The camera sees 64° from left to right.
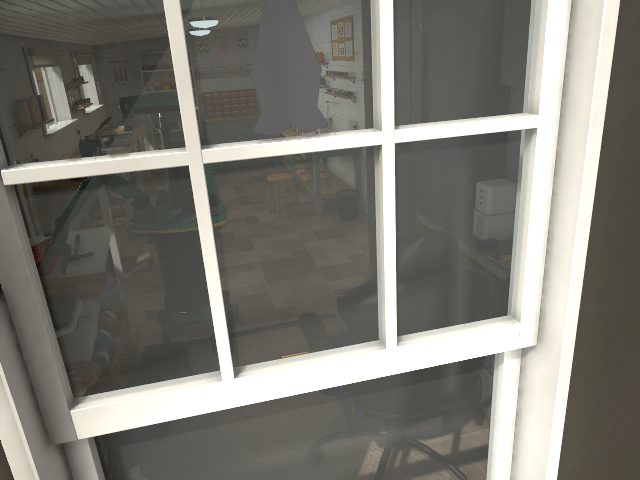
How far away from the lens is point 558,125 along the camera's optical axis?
2.379ft

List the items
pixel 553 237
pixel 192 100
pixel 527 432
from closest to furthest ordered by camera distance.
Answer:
pixel 192 100 → pixel 553 237 → pixel 527 432

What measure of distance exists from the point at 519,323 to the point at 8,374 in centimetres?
73.3

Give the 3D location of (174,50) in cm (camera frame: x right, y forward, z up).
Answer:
(-16.4, 57.3, 21.4)

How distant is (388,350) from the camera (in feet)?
2.571

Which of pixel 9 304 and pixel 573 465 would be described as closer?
pixel 9 304

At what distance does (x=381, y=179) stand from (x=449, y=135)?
0.359 ft

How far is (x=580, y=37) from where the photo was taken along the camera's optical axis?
26.23 inches

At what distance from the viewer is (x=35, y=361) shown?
65.5 cm

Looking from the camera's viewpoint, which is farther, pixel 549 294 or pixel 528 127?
pixel 549 294

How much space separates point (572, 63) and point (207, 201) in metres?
0.522

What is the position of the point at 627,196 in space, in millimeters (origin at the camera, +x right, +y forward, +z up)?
(456, 752, 64)

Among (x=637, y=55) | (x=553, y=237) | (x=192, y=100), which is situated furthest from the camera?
(x=553, y=237)

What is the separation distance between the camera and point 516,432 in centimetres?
96.1

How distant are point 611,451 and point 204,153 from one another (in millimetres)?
899

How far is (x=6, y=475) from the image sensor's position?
660 millimetres

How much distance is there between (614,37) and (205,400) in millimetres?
738

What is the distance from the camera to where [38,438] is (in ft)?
2.187

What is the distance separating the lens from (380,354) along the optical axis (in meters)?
0.782

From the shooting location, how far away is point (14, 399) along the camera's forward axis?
0.612 m

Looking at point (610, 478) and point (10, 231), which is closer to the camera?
point (10, 231)

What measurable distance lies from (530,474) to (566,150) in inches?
23.58

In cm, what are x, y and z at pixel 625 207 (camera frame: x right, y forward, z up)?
(45.6, 75.8, 4.9)
